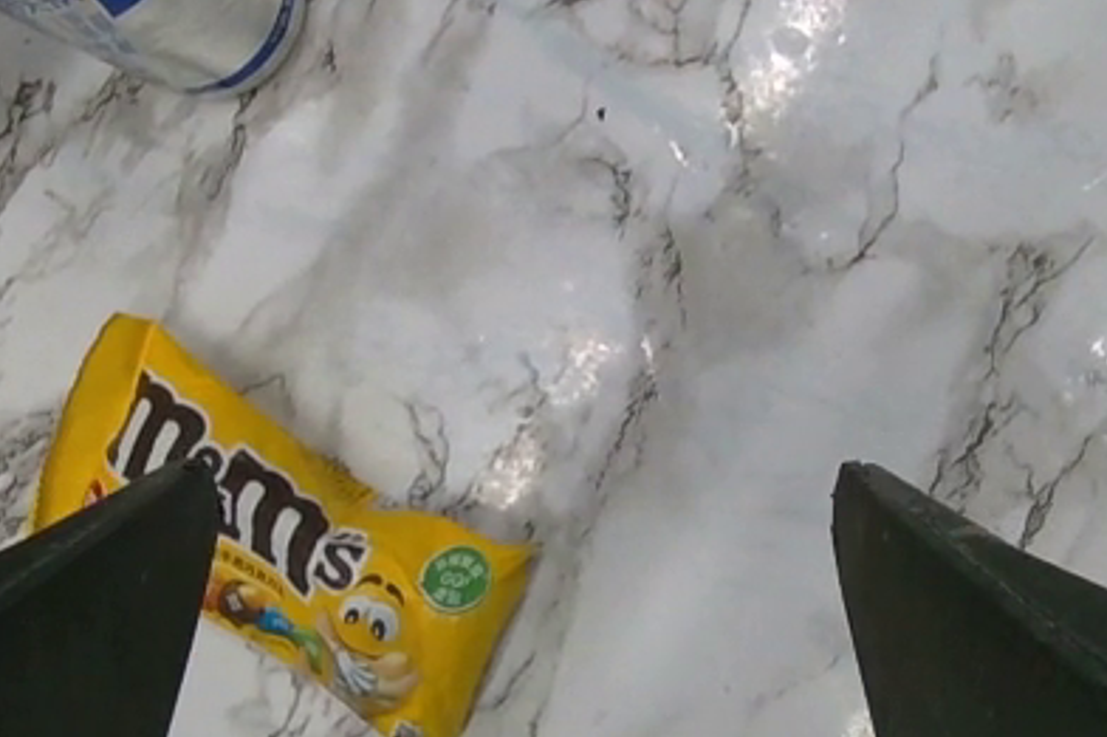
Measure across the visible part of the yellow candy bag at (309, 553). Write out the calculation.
Real size ≈ 12.4 cm
Endpoints: (66, 407), (487, 661)
Size in pixels = √((487 - 66)² + (661 - 407)²) = 492 px
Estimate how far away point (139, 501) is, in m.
0.13
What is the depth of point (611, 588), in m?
0.27
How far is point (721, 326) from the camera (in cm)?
27.0
